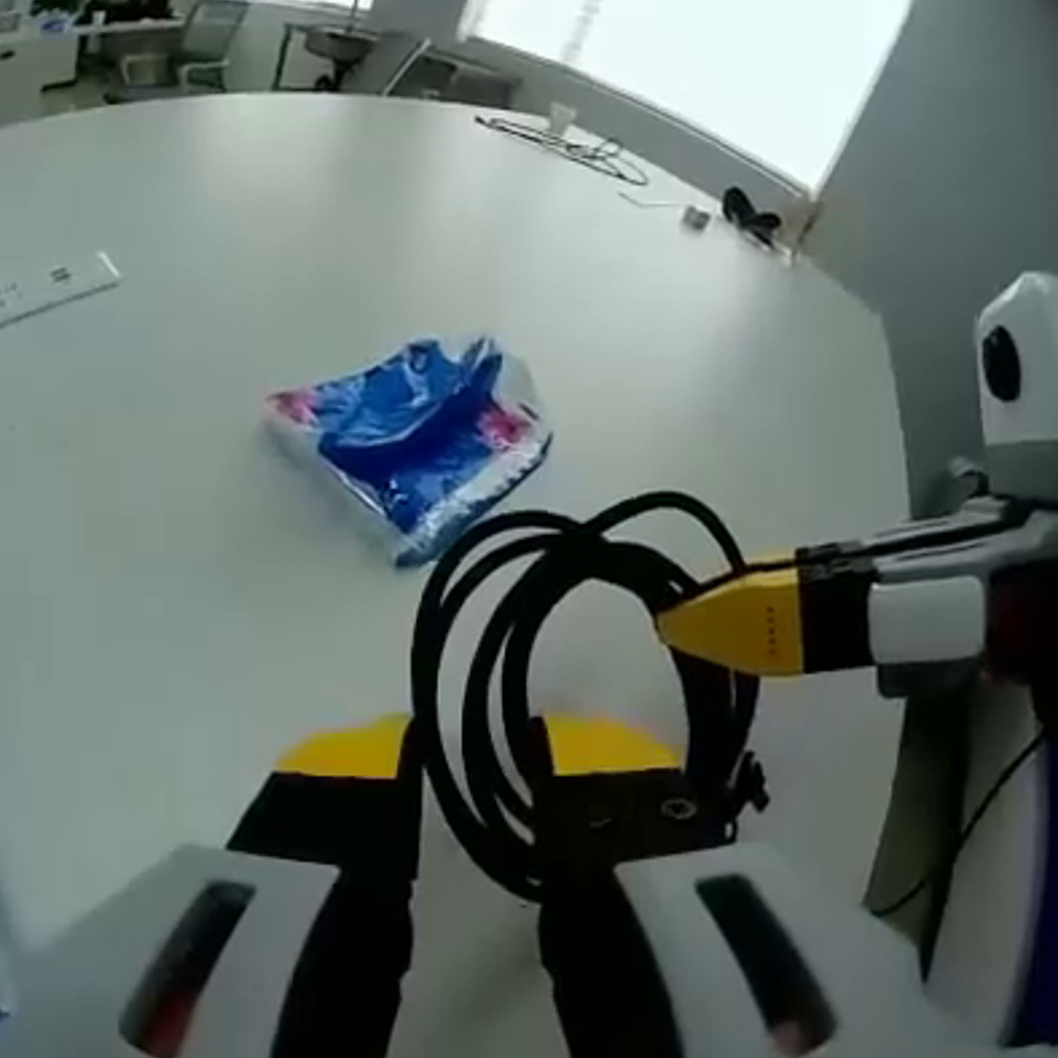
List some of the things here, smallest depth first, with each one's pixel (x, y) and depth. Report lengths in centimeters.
1. blue and white package: [425, 439], 26.9 cm
2. office chair: [390, 57], 113.3 cm

